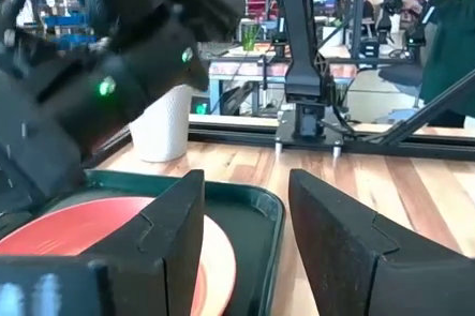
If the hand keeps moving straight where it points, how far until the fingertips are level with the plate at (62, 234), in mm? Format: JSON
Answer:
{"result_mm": 240}
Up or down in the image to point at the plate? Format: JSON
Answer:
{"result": "down"}
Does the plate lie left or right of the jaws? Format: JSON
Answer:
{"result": "left"}
